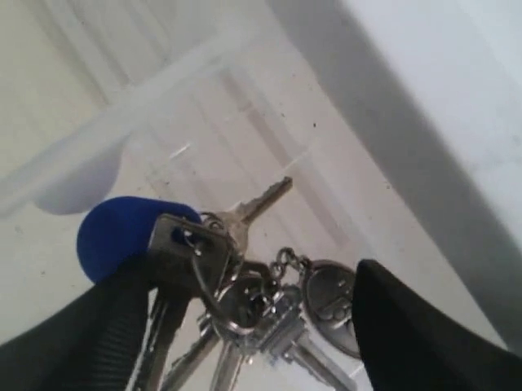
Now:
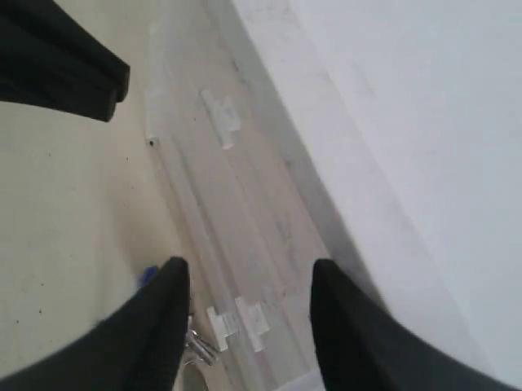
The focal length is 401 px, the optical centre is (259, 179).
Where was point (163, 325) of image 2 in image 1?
on the gripper
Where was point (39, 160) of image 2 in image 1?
out of view
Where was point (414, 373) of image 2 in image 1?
on the gripper
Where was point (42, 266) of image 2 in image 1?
out of view
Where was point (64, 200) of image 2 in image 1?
out of view
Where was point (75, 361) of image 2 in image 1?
on the gripper
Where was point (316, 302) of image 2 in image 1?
on the gripper
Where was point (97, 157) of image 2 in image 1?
out of view
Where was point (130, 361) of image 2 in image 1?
on the gripper
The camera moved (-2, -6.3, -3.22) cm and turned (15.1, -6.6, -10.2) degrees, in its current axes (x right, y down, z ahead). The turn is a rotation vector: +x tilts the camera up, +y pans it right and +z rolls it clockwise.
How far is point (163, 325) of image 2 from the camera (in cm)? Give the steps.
Same point in image 1: it moves with the camera, so can't triangulate
Depth by eye ≈ 8.4 cm
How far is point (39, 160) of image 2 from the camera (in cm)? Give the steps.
Same point in image 1: out of view, so can't triangulate
Depth by eye ≈ 31.8 cm
